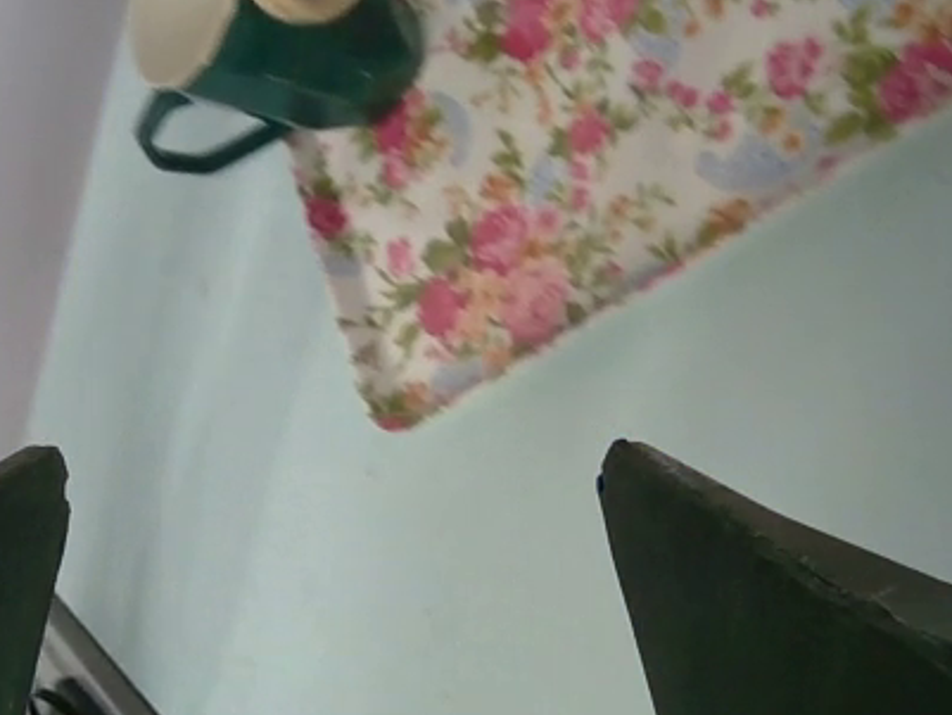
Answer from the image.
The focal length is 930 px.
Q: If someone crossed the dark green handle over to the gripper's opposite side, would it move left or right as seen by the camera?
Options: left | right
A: right
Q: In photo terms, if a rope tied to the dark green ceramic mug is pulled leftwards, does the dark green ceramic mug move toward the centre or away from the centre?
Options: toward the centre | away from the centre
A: away from the centre
